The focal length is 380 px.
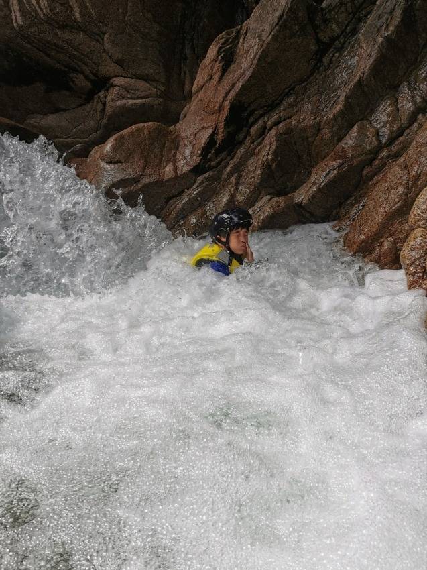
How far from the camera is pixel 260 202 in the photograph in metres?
6.06

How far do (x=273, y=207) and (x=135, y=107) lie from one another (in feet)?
12.2

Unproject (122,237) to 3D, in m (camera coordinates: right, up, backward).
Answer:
(-1.45, 0.75, -6.05)

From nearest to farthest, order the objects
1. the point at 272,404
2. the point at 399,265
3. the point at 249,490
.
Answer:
1. the point at 249,490
2. the point at 272,404
3. the point at 399,265

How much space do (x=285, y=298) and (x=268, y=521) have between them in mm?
2723

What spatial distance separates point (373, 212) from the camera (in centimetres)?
468

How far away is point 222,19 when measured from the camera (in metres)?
7.32

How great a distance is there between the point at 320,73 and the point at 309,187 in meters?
1.67

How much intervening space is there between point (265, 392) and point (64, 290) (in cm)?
330

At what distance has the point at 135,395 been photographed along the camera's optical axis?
2477 millimetres

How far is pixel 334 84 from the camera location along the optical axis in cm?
545

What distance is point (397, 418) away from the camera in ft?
6.93

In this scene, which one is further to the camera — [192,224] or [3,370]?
[192,224]

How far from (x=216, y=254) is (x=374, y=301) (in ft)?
6.34

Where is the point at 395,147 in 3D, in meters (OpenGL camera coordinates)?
(2.38, 1.80, -4.98)

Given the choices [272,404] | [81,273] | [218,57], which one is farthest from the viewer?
[218,57]

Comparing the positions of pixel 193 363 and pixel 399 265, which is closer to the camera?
pixel 193 363

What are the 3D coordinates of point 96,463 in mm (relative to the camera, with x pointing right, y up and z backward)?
(-596, -910, -1943)

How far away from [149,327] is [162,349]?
1.54ft

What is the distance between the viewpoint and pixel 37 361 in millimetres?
2988

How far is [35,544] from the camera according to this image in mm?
1531

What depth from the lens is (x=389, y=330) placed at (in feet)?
9.61

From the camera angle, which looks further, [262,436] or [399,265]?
[399,265]
